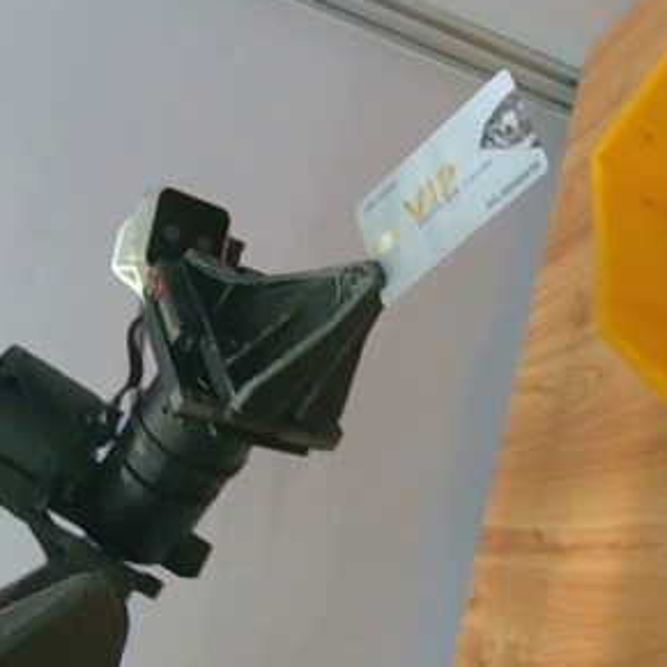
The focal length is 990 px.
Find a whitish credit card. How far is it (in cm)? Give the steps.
Location: (479, 164)
Opposite edges: (376, 256), (527, 118)
Span in pixels = √((527 - 376)² + (256 - 118)²) = 205 px
Real span ≈ 7.9 cm
Distance from the camera = focal length × real span / span in pixels = 990 × 7.9 / 205 = 38.2 cm
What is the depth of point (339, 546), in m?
0.834
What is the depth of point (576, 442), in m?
0.695
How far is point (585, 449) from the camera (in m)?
0.676
